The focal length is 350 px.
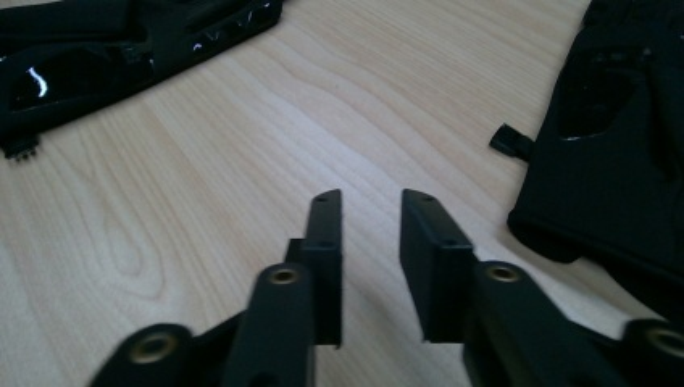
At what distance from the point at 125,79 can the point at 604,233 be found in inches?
8.73

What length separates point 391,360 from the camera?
0.385ft

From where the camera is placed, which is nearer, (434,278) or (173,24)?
(434,278)

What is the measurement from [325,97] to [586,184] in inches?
4.78

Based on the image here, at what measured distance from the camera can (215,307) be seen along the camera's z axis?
0.126 m

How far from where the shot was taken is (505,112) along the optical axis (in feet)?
0.574

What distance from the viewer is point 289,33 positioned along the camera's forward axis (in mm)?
208

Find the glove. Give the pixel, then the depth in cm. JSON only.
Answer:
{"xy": [620, 145], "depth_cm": 14.0}

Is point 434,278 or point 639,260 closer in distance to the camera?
point 434,278

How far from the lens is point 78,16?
0.614 feet

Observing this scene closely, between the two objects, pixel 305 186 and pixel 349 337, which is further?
pixel 305 186

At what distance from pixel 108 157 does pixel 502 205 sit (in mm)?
178

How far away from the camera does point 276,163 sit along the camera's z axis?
0.522ft

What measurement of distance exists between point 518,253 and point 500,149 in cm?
5.0

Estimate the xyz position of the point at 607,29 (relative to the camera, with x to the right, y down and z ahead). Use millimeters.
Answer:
(141, -87, 185)

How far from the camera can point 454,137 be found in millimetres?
167

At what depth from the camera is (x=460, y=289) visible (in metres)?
0.073

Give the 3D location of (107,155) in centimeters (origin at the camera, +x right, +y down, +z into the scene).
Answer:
(-10.9, -1.7, 16.2)
